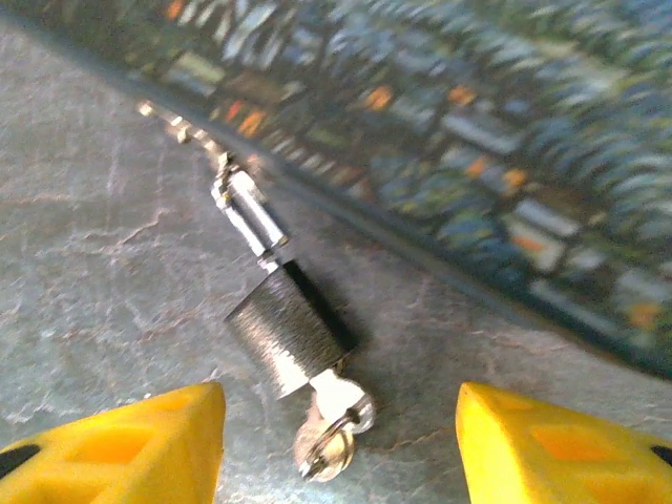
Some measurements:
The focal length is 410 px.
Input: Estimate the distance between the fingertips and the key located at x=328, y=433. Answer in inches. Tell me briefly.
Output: It measures 1.0 inches.
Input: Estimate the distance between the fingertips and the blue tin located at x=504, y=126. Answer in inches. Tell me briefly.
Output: It measures 2.8 inches.
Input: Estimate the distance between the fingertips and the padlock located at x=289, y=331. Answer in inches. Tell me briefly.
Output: It measures 1.0 inches.
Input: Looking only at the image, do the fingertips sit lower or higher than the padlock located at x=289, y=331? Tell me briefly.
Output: The fingertips are lower in the image.
